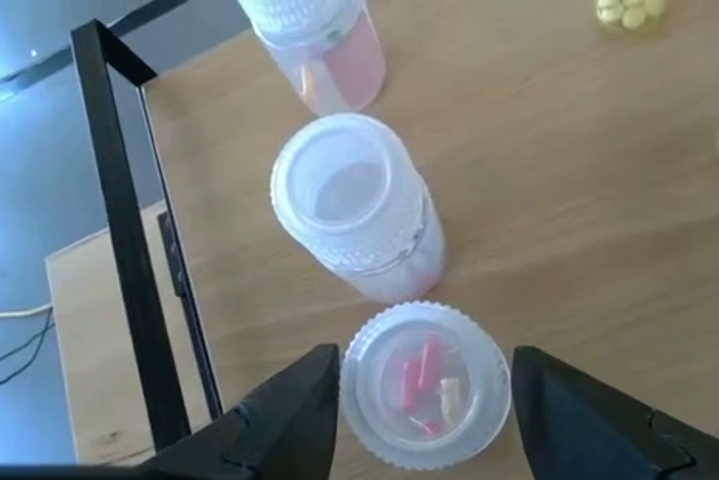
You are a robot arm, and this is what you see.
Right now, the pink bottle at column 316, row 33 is 4 in from the gripper tips.
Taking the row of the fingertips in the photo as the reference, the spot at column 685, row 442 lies below it.
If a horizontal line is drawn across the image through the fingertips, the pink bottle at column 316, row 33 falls above it.
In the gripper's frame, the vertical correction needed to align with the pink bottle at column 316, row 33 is 3 in up.
